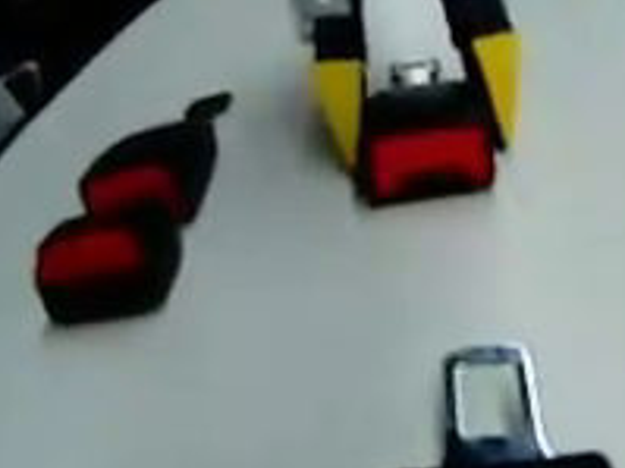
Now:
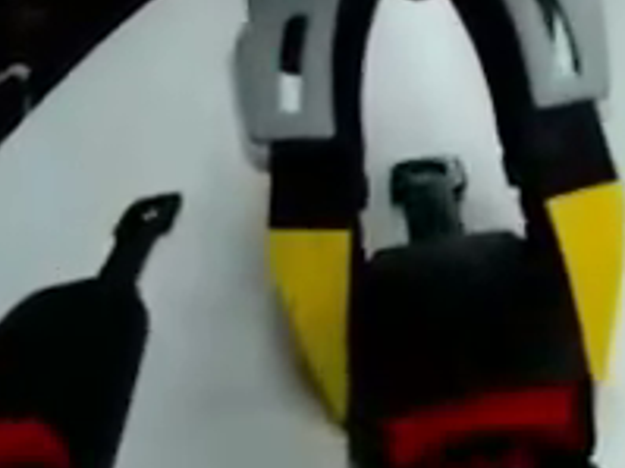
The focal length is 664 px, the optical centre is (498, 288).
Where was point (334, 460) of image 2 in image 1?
[343, 194]
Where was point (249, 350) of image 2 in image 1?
[288, 157]
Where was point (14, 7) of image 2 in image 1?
[34, 1]
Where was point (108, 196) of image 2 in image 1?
[172, 102]
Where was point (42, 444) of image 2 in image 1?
[160, 182]
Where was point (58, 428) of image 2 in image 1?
[172, 173]
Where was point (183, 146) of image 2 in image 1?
[227, 71]
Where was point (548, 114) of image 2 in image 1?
out of view
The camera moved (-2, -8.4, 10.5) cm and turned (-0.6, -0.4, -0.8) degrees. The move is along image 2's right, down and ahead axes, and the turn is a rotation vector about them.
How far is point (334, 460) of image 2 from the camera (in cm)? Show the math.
Same point in image 1: (343, 194)
Lens distortion: too large to triangulate
Depth by eye ≈ 15.6 cm
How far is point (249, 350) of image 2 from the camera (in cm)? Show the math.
Same point in image 1: (288, 157)
Lens distortion: too large to triangulate
Depth by eye ≈ 18.8 cm
